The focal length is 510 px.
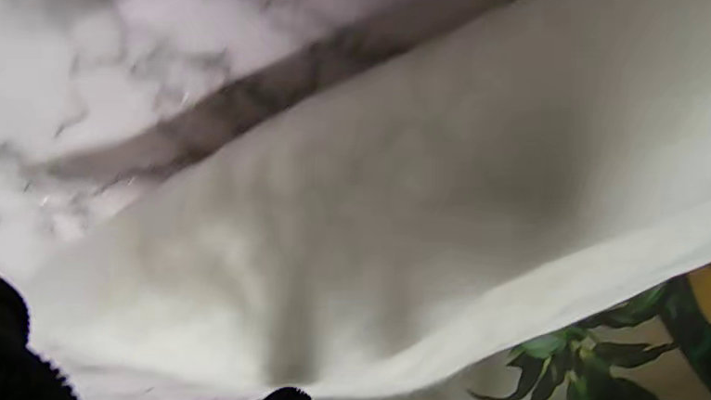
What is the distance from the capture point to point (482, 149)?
160 mm

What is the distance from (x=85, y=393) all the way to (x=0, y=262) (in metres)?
0.226

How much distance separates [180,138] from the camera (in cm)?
19.1

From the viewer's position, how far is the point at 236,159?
0.173m

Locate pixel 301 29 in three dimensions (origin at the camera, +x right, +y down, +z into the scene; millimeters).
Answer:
(-18, -55, 167)

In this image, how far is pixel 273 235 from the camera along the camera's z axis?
0.561 feet

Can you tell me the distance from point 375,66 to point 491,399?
27.78 inches

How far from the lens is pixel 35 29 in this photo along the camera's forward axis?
0.138 m

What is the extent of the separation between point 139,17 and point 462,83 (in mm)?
97

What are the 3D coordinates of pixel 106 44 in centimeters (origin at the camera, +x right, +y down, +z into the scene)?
(-7.3, -4.6, 14.9)

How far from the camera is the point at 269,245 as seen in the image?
17.2 centimetres

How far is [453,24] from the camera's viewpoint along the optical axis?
0.610ft

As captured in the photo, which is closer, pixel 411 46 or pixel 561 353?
pixel 411 46

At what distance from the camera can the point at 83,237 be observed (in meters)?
0.218

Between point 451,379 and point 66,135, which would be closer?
point 66,135

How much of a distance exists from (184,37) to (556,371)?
76.0cm

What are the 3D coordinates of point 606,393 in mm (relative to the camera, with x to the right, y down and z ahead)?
(358, 276, 717)

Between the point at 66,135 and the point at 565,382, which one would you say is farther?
the point at 565,382

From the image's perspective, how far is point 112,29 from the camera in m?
0.146

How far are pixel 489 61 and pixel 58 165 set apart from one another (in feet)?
0.505

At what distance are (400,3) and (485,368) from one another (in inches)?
28.63
